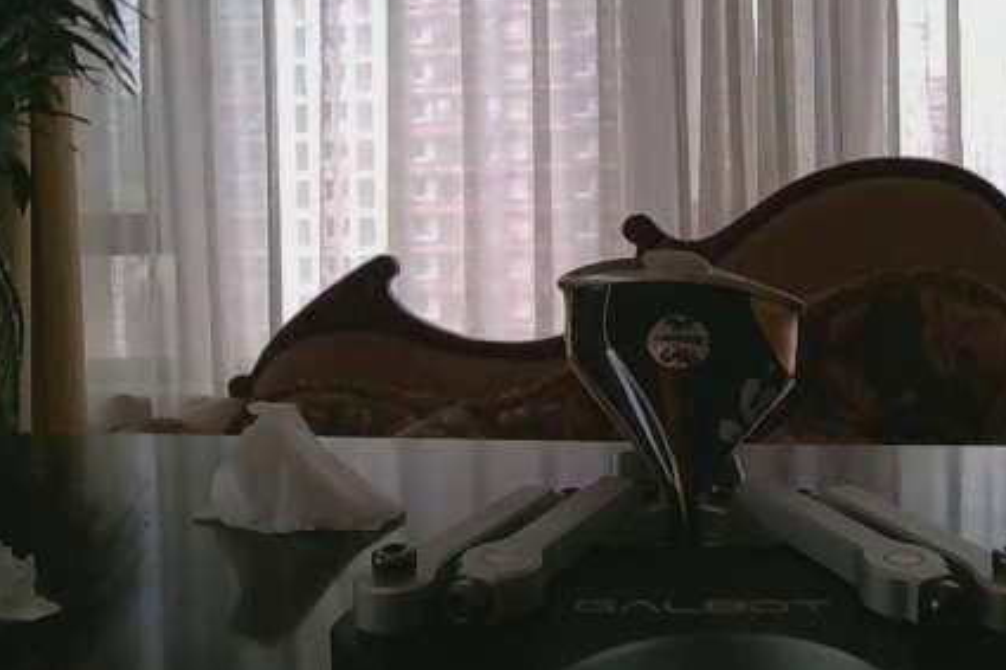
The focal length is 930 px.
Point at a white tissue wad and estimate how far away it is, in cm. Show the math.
Position in the image: (275, 484)
Edges: (228, 455), (401, 512)
Span in pixels = √((401 − 228)² + (512 − 455)²) = 182 px
Physical span ≈ 9.5 cm
Distance from the camera = focal length × physical span ÷ span in pixels = 930 × 9.5 ÷ 182 = 48.5 cm
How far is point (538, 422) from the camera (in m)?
1.678
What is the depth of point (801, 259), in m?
1.795
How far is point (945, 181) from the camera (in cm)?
180.2
